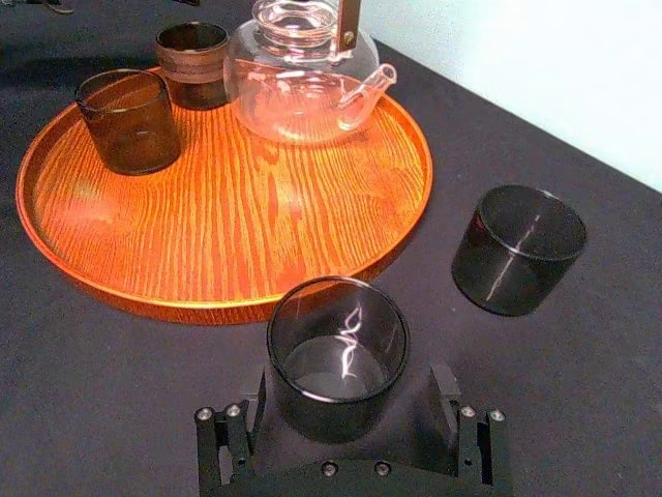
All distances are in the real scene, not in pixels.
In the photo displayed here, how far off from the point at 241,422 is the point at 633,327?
0.837 feet

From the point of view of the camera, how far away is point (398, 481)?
11.9 cm

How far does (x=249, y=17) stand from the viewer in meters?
0.585

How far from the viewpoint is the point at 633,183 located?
1.181ft

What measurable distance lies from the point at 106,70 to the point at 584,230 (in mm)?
502

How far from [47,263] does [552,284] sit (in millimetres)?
328

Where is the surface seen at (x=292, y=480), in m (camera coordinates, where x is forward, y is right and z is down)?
(0.119, -0.012, 0.067)

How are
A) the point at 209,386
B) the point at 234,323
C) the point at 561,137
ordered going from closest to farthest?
1. the point at 209,386
2. the point at 234,323
3. the point at 561,137

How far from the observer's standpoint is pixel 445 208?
1.083 feet

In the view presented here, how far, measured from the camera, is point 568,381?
235 millimetres

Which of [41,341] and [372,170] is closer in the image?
[41,341]

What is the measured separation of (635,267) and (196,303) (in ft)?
1.009

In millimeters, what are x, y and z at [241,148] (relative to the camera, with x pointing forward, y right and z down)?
(368, -83, -96)

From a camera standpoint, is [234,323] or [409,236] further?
[409,236]

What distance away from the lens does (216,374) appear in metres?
0.228

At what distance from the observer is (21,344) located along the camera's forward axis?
235 millimetres

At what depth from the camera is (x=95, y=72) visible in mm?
454

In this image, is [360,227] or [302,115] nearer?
[360,227]

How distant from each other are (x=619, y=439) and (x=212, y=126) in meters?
0.389

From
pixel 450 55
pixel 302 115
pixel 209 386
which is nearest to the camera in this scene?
pixel 209 386

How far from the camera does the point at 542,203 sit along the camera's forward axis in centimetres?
26.7

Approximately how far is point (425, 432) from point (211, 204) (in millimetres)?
221

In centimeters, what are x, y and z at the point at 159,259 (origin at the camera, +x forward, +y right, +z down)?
(27.8, -11.9, 0.3)
